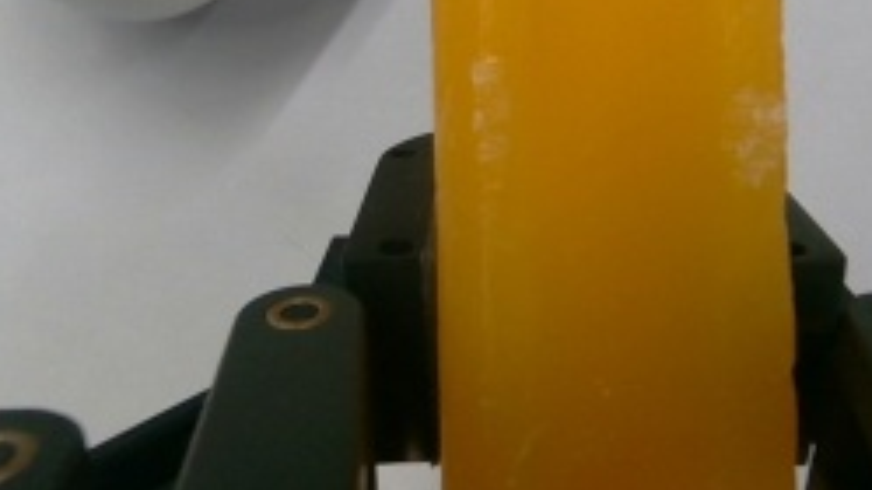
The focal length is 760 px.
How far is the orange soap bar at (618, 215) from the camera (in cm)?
7.5
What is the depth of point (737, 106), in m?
0.074
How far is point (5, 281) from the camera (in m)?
0.200
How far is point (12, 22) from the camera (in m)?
0.213
